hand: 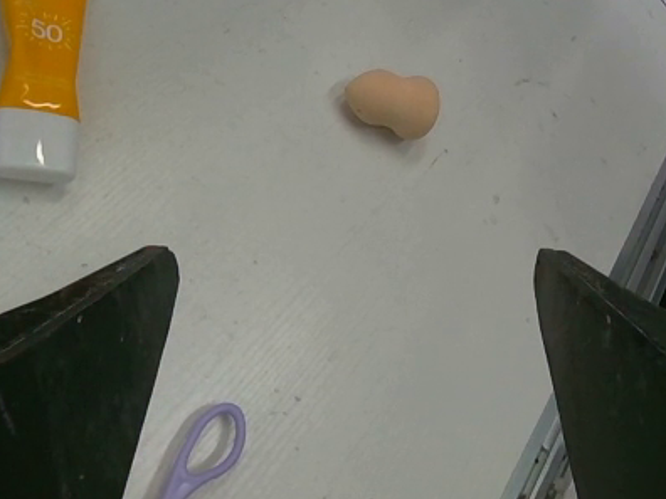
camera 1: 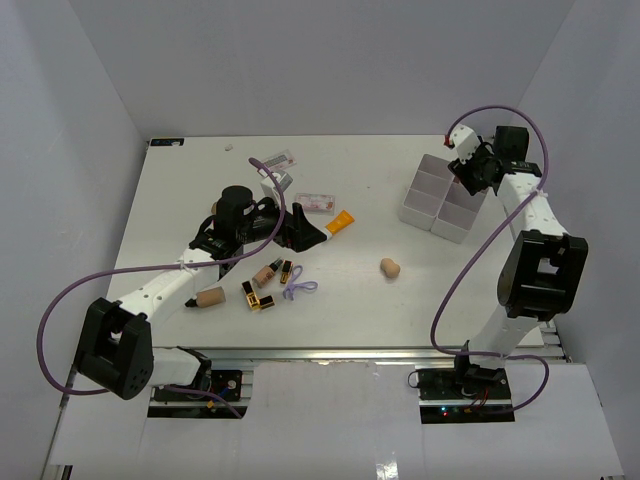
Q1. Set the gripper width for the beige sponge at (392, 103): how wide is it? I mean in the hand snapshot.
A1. 3.2 cm

